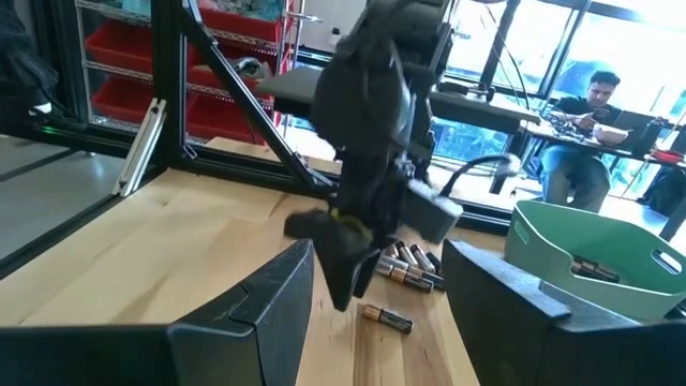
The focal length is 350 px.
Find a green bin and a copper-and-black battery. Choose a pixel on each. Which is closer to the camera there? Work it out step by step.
Green bin: pixel (555, 232), depth ≈ 52.0 cm
Copper-and-black battery: pixel (387, 316), depth ≈ 34.1 cm
Depths: 34.1 < 52.0
Closer: copper-and-black battery
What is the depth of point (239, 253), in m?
0.396
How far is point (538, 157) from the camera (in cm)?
263.7
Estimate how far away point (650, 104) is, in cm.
316.3
